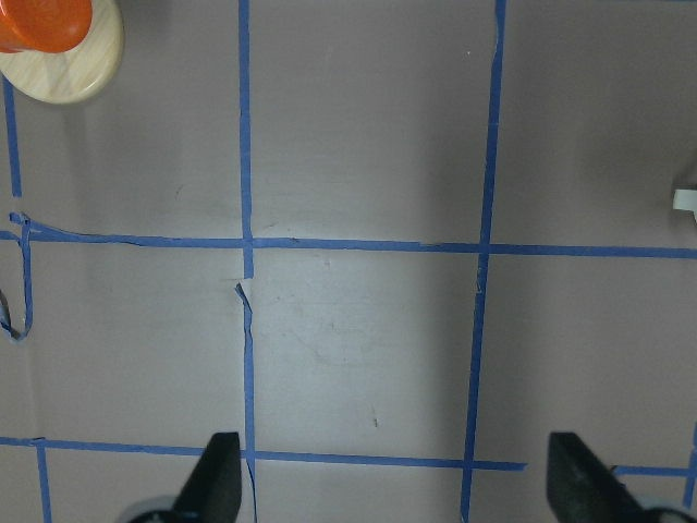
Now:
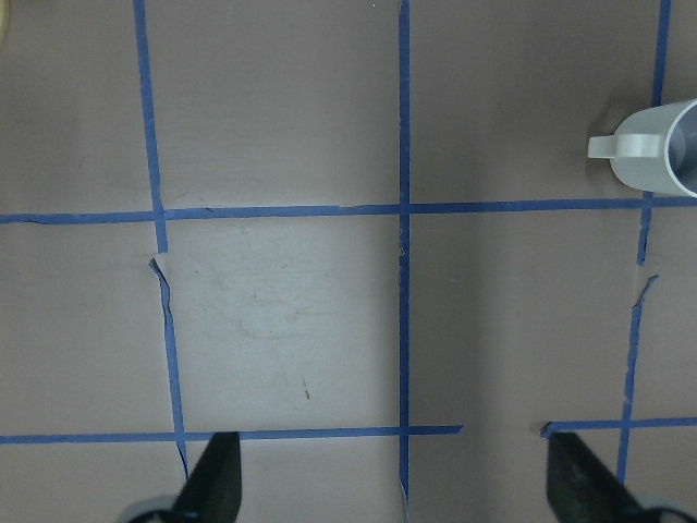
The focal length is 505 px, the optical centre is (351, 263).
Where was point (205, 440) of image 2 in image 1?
[274, 460]
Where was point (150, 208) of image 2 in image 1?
[240, 236]
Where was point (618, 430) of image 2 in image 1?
[683, 479]
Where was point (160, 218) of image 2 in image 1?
[248, 245]
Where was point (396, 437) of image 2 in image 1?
[460, 470]
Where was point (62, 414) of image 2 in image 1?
[141, 425]
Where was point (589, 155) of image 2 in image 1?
[675, 206]
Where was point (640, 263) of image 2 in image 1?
out of view
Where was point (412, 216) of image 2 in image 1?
[491, 256]
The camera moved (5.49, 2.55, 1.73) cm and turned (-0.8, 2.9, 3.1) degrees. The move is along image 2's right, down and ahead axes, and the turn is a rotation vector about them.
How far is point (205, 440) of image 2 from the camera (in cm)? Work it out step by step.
In image 1: (274, 460)
Lens distortion: small
With the camera's turn undone = (274, 460) rotated by (0.8, -2.9, -3.1) degrees = (259, 458)
Disparity in x = 259 - 205 = 54 px
Pixels from centre = 259 - 351 = -92 px
Depth = (focal length * move right - pixels from centre * move ahead) / disparity = (505 * 5.49 - (-92) * 1.73) / 54 = (2772.45 - (-159.16)) / 54 = 2931.61 / 54 = 54.3 cm
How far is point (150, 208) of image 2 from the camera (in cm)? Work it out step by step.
In image 1: (240, 236)
Lens distortion: small
With the camera's turn undone = (240, 236) rotated by (0.8, -2.9, -3.1) degrees = (211, 235)
Disparity in x = 211 - 150 = 61 px
Pixels from centre = 211 - 351 = -140 px
Depth = (focal length * move right - pixels from centre * move ahead) / disparity = (505 * 5.49 - (-140) * 1.73) / 61 = (2772.45 - (-242.2)) / 61 = 3014.65 / 61 = 49.4 cm
